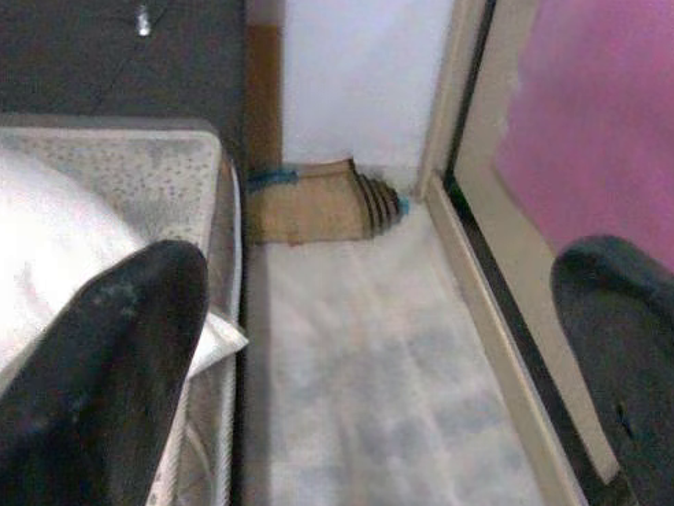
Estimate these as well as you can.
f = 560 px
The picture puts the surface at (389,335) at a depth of 108 centimetres.
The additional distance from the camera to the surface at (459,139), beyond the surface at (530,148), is 32 centimetres.
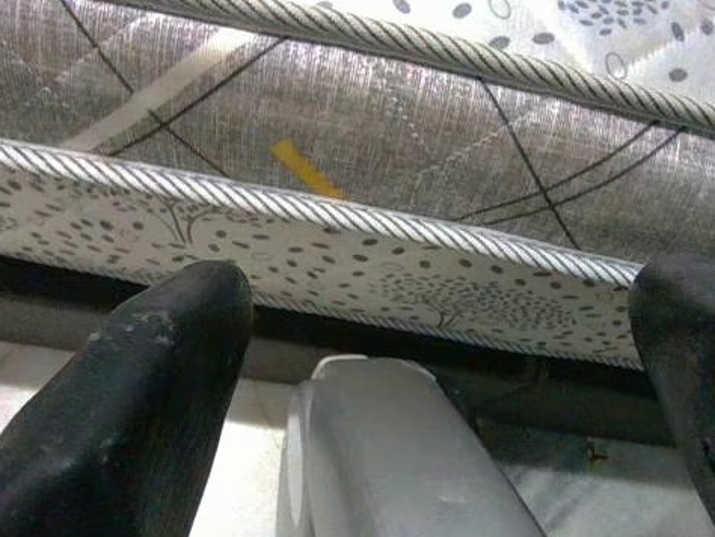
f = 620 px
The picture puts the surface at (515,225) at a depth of 23 centimetres.
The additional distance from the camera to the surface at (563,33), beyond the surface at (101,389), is 14 centimetres.
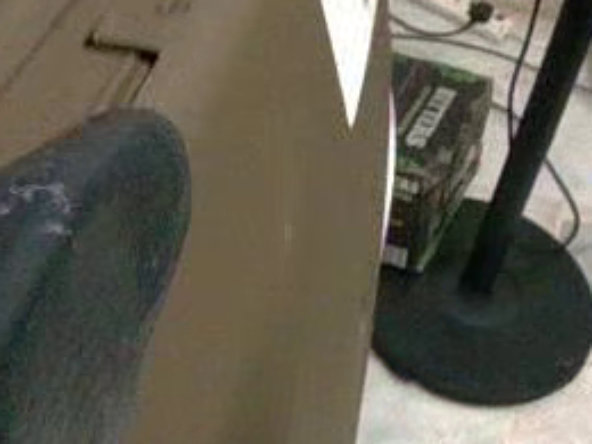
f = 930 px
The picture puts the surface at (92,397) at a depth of 8 centimetres.
